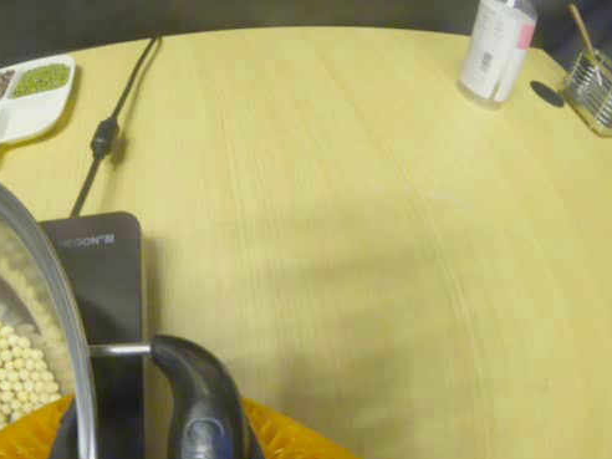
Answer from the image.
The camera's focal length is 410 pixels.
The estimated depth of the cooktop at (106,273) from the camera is 0.181 metres.
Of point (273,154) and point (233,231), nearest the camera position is point (233,231).
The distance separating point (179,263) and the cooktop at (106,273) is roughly 0.077 metres.
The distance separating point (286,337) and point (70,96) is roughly 0.342 metres.
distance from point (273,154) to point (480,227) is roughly 0.185 metres
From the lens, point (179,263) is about 0.256 metres away.
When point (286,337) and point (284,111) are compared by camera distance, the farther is point (284,111).
